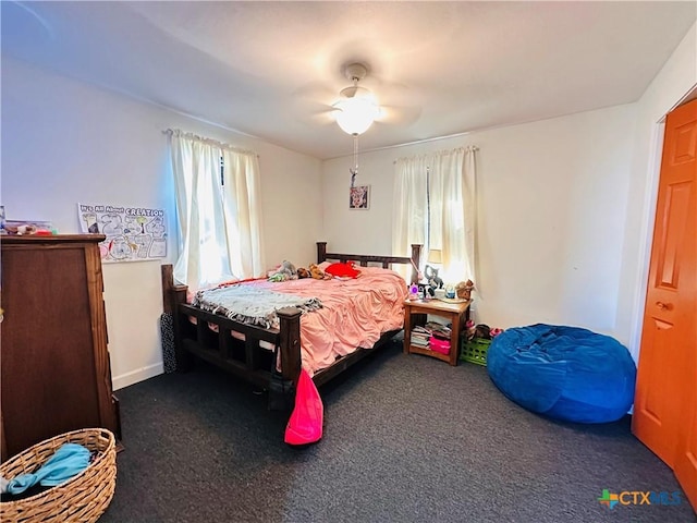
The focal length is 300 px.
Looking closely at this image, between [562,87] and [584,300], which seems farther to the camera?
[584,300]

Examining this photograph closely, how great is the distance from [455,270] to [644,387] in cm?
184

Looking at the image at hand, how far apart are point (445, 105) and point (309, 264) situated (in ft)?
8.95

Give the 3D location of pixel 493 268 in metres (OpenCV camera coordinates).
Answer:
(1.63, 0.08, 3.31)

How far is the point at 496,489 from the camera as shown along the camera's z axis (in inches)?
60.3

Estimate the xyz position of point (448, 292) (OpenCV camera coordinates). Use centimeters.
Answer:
(112, 35, 332)

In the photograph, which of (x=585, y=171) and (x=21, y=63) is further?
(x=585, y=171)

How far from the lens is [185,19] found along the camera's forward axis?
1538 mm

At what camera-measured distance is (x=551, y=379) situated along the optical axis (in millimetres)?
2074

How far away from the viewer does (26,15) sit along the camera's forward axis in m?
1.54

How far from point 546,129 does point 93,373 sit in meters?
4.13

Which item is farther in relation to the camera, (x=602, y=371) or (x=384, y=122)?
(x=384, y=122)

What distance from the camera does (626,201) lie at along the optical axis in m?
2.61

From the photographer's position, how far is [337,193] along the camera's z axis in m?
4.42

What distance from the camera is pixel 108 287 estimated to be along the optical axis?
2391 mm

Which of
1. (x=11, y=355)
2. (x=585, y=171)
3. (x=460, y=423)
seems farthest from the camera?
(x=585, y=171)

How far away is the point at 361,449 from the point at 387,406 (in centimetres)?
50

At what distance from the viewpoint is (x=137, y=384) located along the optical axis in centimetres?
256

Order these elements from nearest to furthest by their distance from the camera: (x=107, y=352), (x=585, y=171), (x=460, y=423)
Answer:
(x=107, y=352) → (x=460, y=423) → (x=585, y=171)

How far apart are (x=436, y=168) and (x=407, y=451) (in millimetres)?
2898

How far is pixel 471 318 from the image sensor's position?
3471 mm

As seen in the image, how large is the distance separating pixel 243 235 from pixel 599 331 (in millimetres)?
3699

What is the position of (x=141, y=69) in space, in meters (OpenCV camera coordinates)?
(-1.42, -1.32, 2.02)
